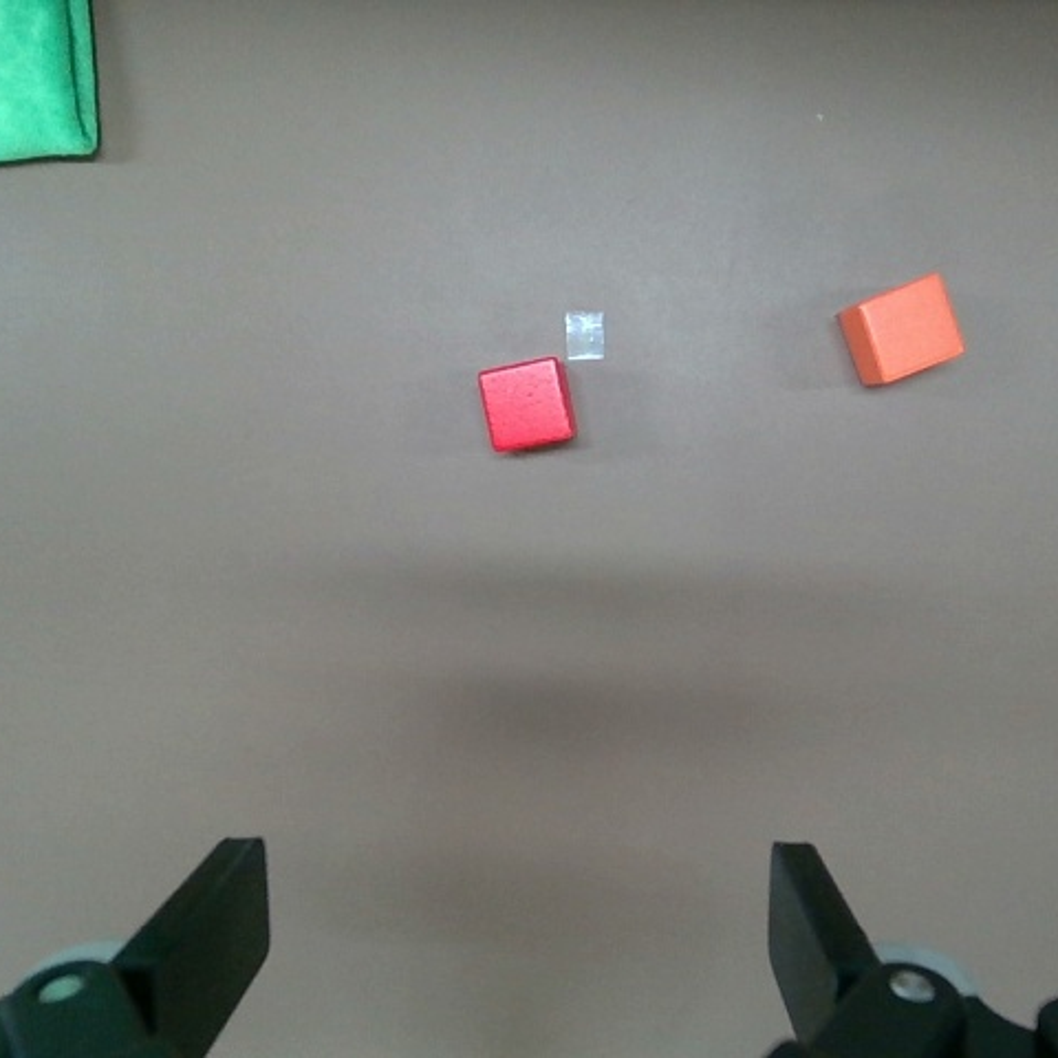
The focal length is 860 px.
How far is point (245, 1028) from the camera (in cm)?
63.8
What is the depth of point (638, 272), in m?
0.544
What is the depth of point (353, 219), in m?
0.548
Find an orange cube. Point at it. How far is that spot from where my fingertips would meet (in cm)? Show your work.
Where the fingertips would meet: pixel (521, 861), depth ≈ 16.4 cm
Orange cube: pixel (904, 331), depth ≈ 49.0 cm
Ahead = object depth − fingertip depth = 49.0 − 16.4 = 32.6 cm
Right of the fingertips ≈ 20.0 cm
Down from the fingertips ≈ -18.2 cm
Total distance = √(ahead² + right² + down²) = √(32.6² + 20.0² + (-18.2)²) = 42.4 cm
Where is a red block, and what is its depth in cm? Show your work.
Location: (527, 402)
Edge pixels: (484, 413), (569, 397)
Size in pixels = √((569 − 484)² + (413 − 397)²) = 86 px
True size ≈ 5.2 cm
Distance = focal length × true size / size in pixels = 860 × 5.2 / 86 = 52.0 cm
